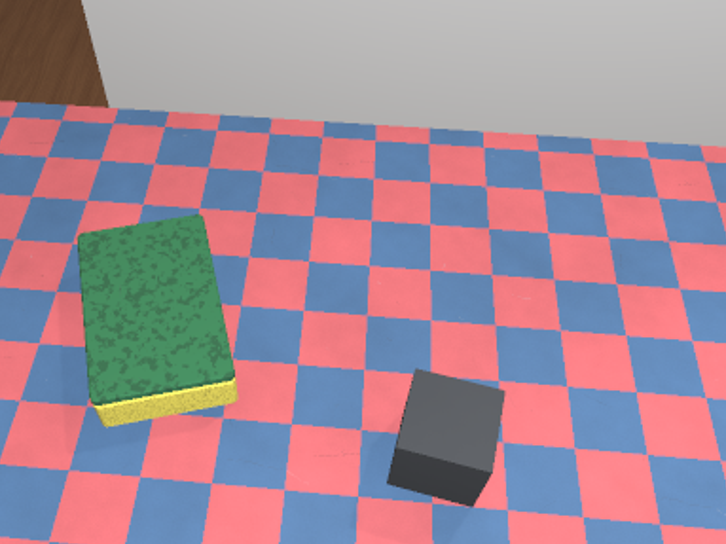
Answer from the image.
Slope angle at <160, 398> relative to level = 89°
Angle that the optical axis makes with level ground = 52°
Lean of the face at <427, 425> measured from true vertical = 90°
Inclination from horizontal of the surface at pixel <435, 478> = 90°
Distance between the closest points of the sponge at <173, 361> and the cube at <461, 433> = 8.6 centimeters
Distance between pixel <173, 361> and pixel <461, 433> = 14.5 centimeters
